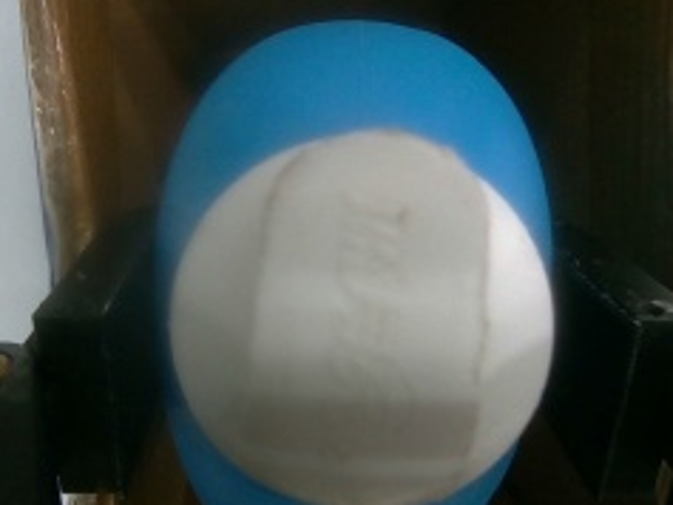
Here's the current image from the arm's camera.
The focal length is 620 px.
Along the viewing axis, pixel column 566, row 9 lies beyond pixel column 342, row 341 by 56 millimeters.
The distance between the lens and pixel column 416, row 322 is 68 millimeters.
Pixel column 393, row 466 appears at a camera distance of 70 millimeters.
Seen from the camera, of pixel column 543, row 92 and pixel column 648, row 131 the further one is pixel column 543, row 92.
From the viewpoint of this photo, pixel column 308, row 313 is 67 millimeters away.
A straight line from pixel column 543, row 92 to pixel column 416, row 322 would be 89 millimeters long.
Between pixel column 342, row 341 and pixel column 566, row 9, the distance is 92 millimeters.
The 3D distance between pixel column 648, row 131 and pixel column 393, row 466 comes to 69 millimeters.
